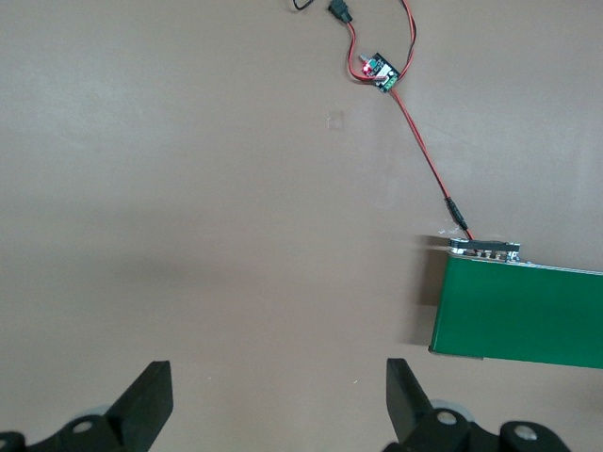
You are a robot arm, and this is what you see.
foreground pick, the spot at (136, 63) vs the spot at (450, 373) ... spot at (136, 63)
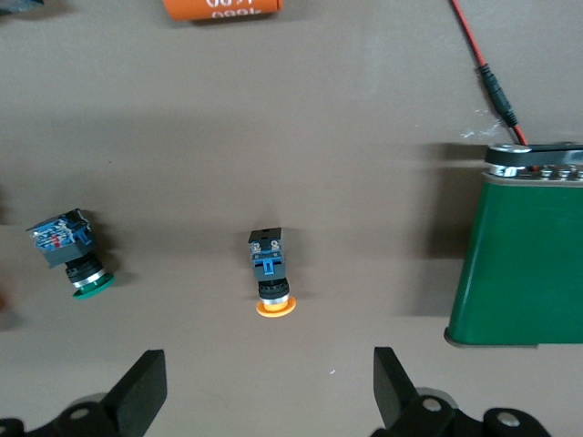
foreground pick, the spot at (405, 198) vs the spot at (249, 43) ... spot at (249, 43)
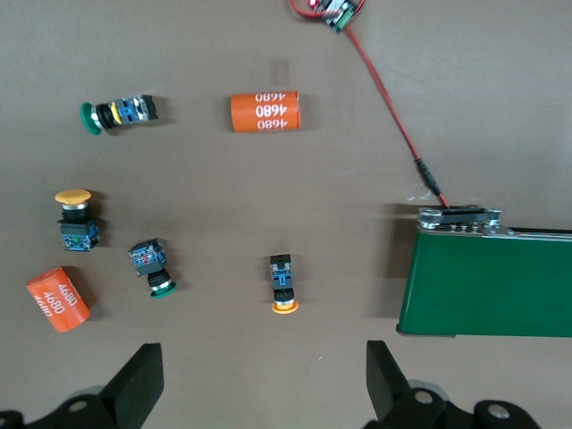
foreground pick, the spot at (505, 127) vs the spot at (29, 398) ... spot at (505, 127)
